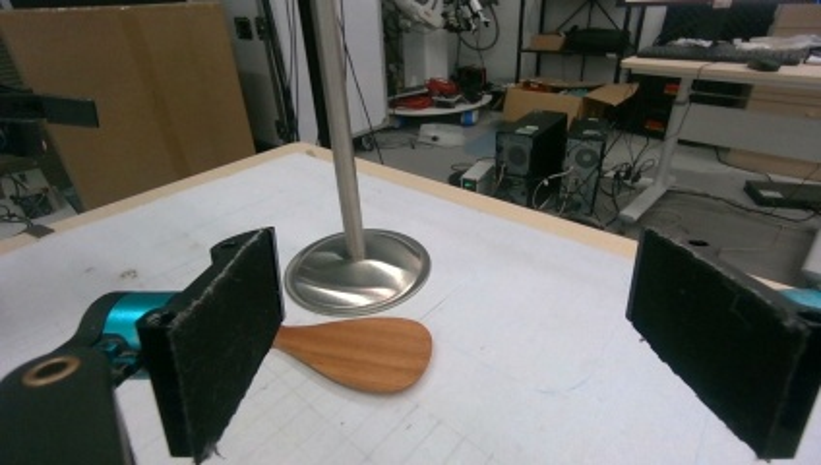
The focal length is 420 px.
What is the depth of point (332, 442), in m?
0.27
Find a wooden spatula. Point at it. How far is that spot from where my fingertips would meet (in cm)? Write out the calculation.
Where the fingertips would meet: pixel (443, 264), depth ~ 11.2 cm
Wooden spatula: pixel (368, 353), depth ~ 31.7 cm
Forward = object depth - fingertip depth = 31.7 - 11.2 = 20.5 cm
Right of the fingertips ~ -4.0 cm
Down from the fingertips ~ 8.3 cm
Distance = sqrt(forward**2 + right**2 + down**2) = sqrt(20.5**2 + (-4.0)**2 + 8.3**2) = 22.5 cm
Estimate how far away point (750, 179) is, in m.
1.91
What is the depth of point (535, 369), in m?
0.31
